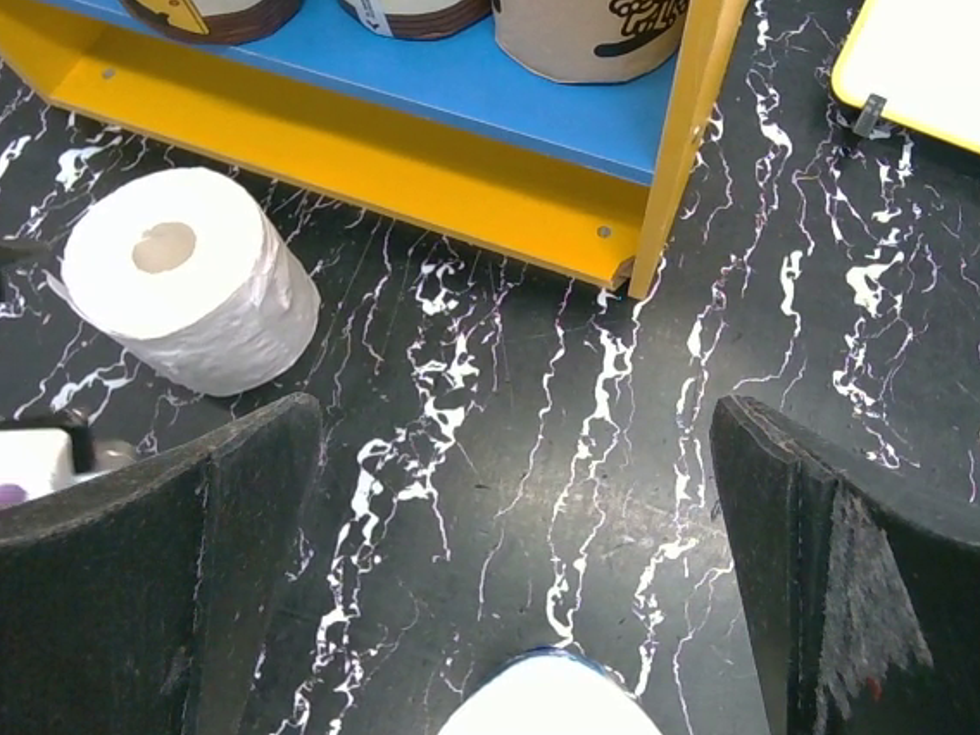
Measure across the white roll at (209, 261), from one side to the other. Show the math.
Physical span ≈ 10.7 cm
Edges: (140, 357), (253, 200)
Span in pixels = √((253 - 140)² + (357 - 200)²) = 193 px
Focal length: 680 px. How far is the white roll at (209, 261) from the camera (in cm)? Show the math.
Depth = focal length × physical span / span in pixels = 680 × 10.7 / 193 = 37.7 cm
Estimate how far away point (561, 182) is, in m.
0.497
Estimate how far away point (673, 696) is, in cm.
37.9
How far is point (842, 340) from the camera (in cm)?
46.0
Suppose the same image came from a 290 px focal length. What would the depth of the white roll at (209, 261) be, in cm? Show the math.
Depth = focal length × physical span / span in pixels = 290 × 10.7 / 193 = 16.1 cm
